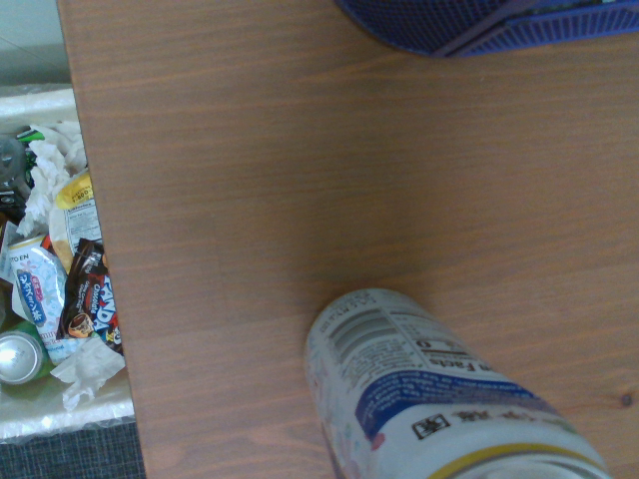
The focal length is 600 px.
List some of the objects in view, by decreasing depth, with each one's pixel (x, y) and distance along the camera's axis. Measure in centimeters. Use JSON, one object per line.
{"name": "crushed white drink can", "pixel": [40, 275], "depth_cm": 65.3}
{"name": "clear plastic bottle", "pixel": [15, 190], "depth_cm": 65.0}
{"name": "crumpled white tissue", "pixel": [94, 363], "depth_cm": 64.5}
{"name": "green can", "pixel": [24, 358], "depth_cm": 64.3}
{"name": "brown candy wrapper", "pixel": [89, 309], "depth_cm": 64.0}
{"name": "crumpled white tissue", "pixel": [61, 156], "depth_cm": 61.8}
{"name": "white trash bin", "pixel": [28, 410], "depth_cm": 61.6}
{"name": "yellow and white food wrapper", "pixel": [73, 217], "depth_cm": 61.6}
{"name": "blue plastic basket", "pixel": [440, 28], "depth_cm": 19.5}

